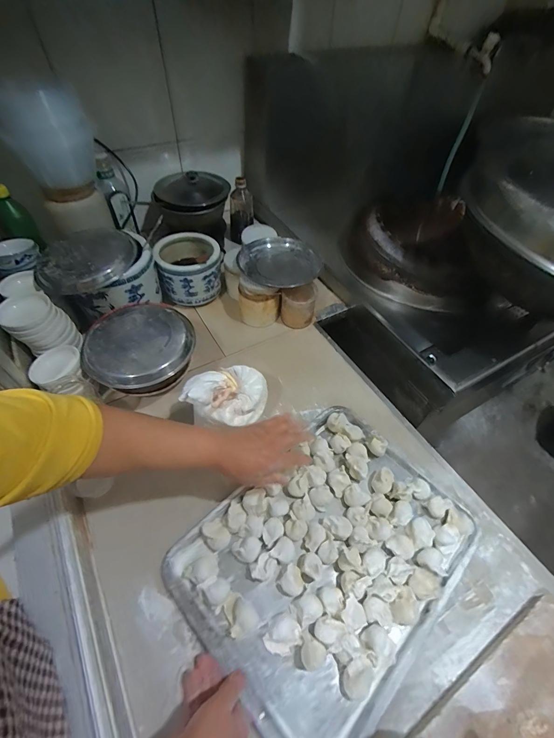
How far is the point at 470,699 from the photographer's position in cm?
41.2

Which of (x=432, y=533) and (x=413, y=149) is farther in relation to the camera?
(x=413, y=149)

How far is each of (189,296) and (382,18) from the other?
1.063 m

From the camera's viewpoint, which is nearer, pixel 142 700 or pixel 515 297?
pixel 142 700

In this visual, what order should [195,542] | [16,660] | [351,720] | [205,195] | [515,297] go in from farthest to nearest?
[205,195] > [515,297] > [195,542] > [351,720] > [16,660]

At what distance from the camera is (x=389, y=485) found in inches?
22.75

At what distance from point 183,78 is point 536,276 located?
2.955 ft

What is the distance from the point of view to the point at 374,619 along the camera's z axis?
0.458 m

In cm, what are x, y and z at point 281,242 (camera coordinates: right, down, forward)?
(1.2, -32.1, 84.2)

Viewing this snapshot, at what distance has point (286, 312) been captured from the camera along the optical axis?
2.621 ft

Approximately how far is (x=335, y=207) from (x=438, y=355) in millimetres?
852

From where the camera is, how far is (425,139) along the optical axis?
130.9 cm

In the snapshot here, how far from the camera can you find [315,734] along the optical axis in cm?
40.1

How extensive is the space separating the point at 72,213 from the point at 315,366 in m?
0.617

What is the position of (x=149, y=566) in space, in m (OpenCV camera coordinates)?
(-0.194, 0.301, 0.504)

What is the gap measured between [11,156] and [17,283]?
10.38 inches

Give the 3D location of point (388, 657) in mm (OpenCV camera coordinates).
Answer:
(147, 382, 438)

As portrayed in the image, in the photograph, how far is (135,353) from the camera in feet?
1.922

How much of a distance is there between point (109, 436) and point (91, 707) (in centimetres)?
30.9

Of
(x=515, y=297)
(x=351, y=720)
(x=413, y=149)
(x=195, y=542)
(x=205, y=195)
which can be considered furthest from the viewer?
(x=413, y=149)

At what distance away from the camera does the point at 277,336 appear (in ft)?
2.661

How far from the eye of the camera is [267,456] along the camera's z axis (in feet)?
1.567

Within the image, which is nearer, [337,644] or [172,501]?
[337,644]
